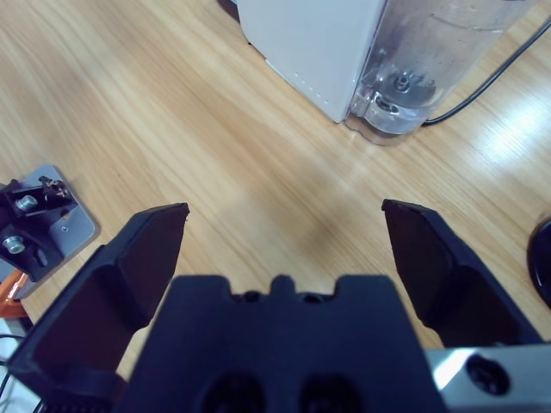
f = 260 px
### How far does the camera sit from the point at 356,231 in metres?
0.264 meters

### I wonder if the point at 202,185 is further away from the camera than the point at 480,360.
yep

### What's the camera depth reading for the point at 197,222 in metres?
0.271 meters

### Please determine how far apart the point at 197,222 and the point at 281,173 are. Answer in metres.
0.105 meters

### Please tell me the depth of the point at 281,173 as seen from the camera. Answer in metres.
0.281 meters

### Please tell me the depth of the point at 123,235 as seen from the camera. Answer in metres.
0.083 meters

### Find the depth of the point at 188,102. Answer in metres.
0.305 meters

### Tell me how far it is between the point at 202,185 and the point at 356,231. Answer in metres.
0.172 meters

